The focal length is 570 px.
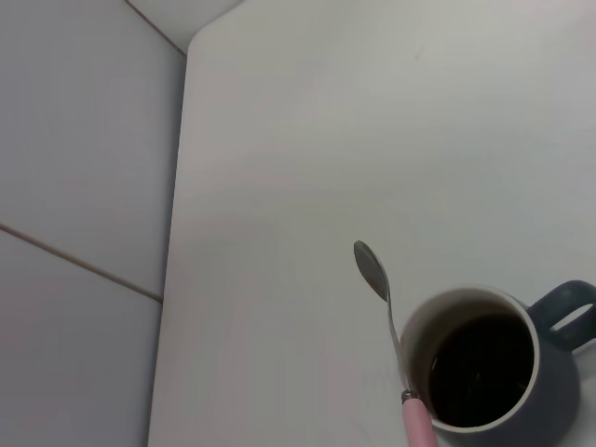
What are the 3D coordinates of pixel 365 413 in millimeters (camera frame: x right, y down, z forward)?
(53, 136, 413)

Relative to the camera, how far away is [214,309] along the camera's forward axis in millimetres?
546

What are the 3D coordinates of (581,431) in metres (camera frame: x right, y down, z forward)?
(0.168, 0.120, 0.332)

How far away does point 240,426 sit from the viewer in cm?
47.2

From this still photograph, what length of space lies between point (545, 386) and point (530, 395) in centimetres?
2.3

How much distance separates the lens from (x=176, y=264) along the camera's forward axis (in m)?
0.608

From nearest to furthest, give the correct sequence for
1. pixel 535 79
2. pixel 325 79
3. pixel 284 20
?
pixel 535 79 → pixel 325 79 → pixel 284 20

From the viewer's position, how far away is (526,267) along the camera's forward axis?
391 mm

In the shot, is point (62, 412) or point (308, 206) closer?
point (62, 412)

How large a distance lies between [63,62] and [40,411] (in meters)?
0.345

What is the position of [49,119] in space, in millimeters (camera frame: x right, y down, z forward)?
(-231, -102, 546)

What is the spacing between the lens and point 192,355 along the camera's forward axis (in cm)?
53.8

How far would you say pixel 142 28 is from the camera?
0.735 metres

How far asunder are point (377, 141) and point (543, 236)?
17.8 centimetres

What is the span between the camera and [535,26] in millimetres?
473

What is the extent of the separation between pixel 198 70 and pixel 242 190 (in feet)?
0.778

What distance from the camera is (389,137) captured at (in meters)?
0.511

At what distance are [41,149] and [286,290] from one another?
0.850 feet

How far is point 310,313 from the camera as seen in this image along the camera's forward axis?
0.479 m

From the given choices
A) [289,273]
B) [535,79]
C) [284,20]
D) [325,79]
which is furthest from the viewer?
[284,20]

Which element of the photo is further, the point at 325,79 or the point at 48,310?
the point at 325,79

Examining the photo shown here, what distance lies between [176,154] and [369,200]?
309 mm

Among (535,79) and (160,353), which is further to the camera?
(160,353)
